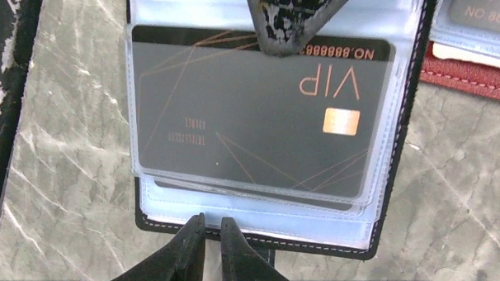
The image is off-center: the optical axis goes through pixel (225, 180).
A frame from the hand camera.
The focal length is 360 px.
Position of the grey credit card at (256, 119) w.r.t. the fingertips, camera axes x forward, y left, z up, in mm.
(-21, -17, 40)
